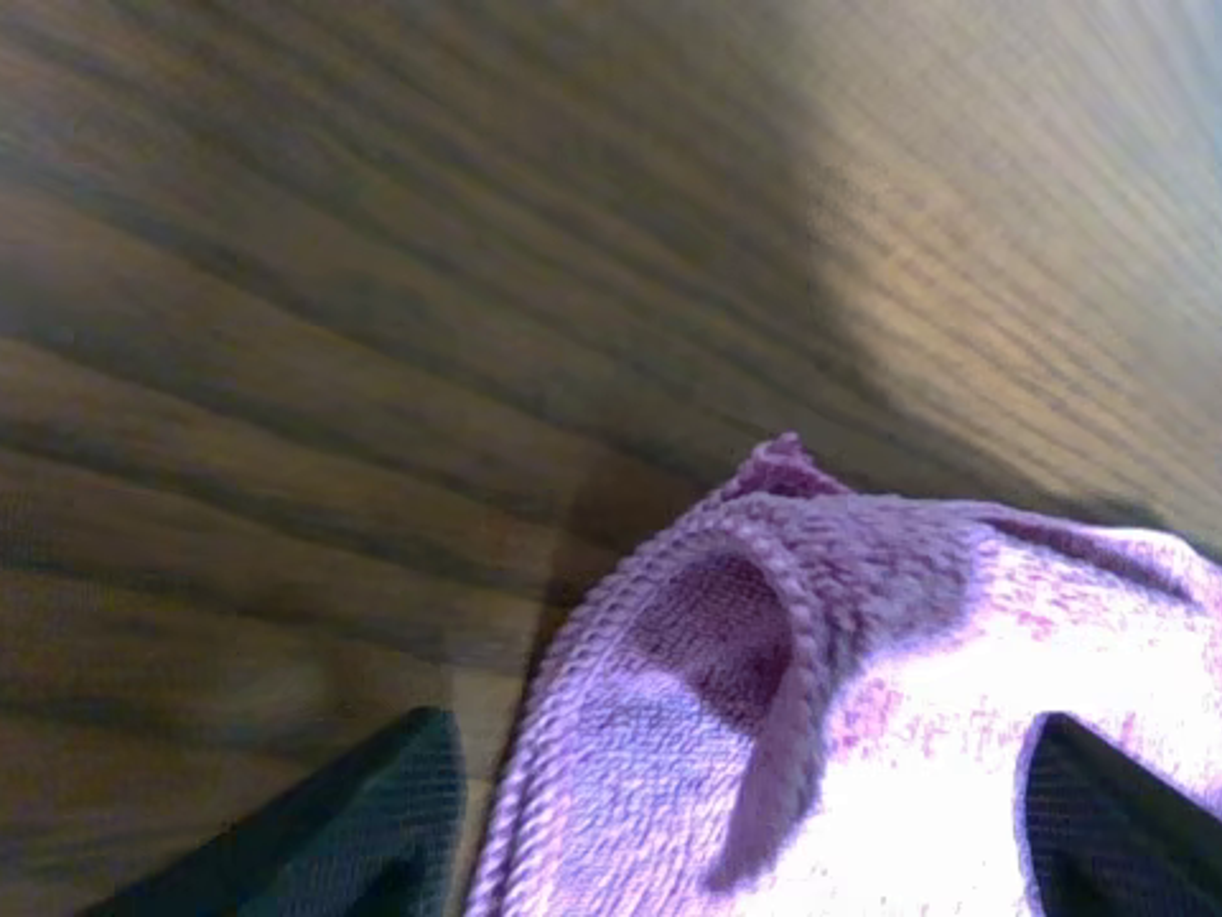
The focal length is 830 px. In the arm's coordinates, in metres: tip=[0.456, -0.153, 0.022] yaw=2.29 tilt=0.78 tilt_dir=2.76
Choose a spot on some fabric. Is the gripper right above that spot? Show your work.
Fabric: at (693, 704)
Spot straight below the gripper: (618, 694)
Error right in the picture ~ 0.012 m
Error up in the picture ~ -0.004 m
Picture right, in the arm's axes = (cos(yaw), sin(yaw)) = (cos(2.29), sin(2.29)) = (-0.659, 0.752)
Picture up, in the arm's axes = (-sin(yaw), cos(yaw)) = (-0.752, -0.659)
Move = error right * picture right + error up * picture up = 0.012 * (-0.659, 0.752) + (-0.004) * (-0.752, -0.659) = (-0.005, 0.012) m
Target = tip + move = (0.456, -0.153) + (-0.005, 0.012) = (0.451, -0.141) m
Distance to move = sqrt((-0.005)**2 + 0.012**2) = 0.013 m
Lined up (within 0.02 m)? 0.013 < 0.02, so yes
